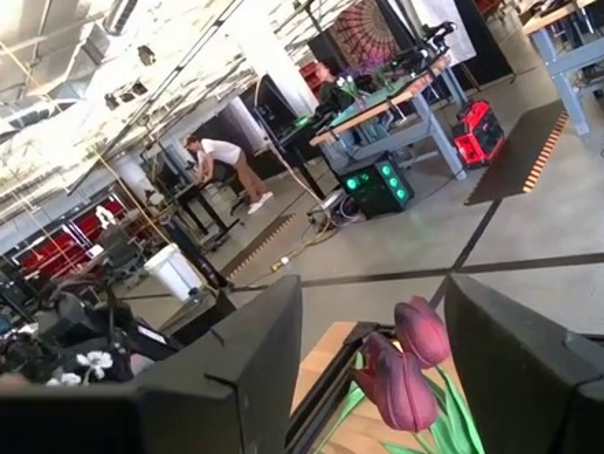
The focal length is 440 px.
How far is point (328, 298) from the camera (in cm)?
314.2
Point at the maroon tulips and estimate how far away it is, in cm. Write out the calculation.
Pixel: (406, 364)
Opposite edges: (365, 338), (427, 428)
Size in pixels = √((427 - 365)² + (428 - 338)²) = 109 px
True size ≈ 6.8 cm
Distance from the camera = focal length × true size / size in pixels = 440 × 6.8 / 109 = 27.4 cm
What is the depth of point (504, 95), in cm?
461.8
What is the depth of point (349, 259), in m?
3.46
